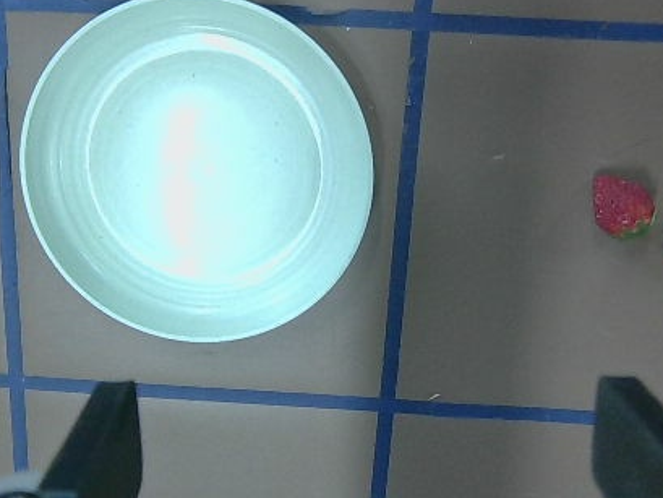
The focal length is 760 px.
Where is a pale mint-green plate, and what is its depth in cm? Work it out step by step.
Position in the image: (198, 164)
Endpoints: (21, 167), (372, 167)
Apparent size = 372 - 21 = 351 px
Real size: about 19.3 cm
Distance from the camera = focal length * real size / apparent size = 760 * 19.3 / 351 = 41.8 cm
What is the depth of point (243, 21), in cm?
40.1
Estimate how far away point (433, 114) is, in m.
0.428
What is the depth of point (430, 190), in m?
0.440
